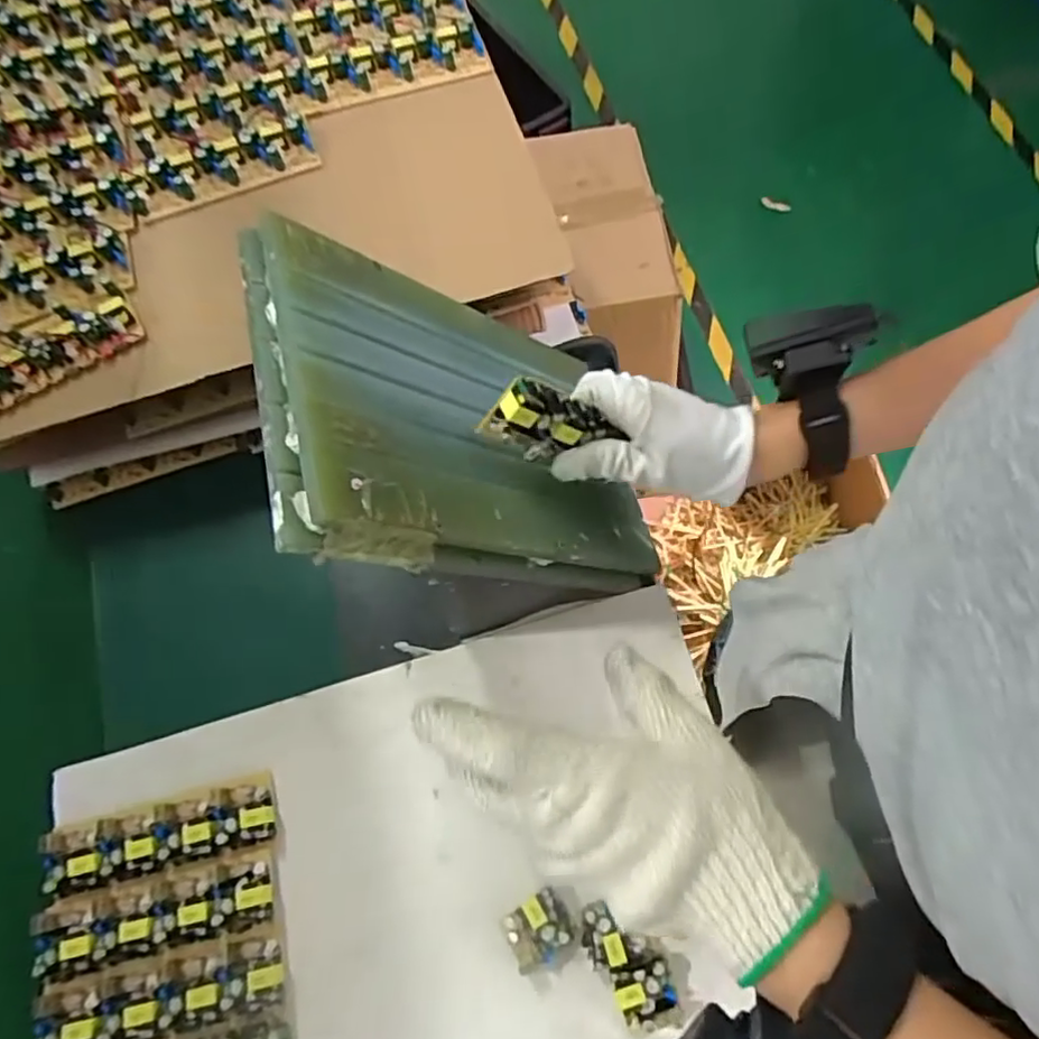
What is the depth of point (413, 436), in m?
0.394
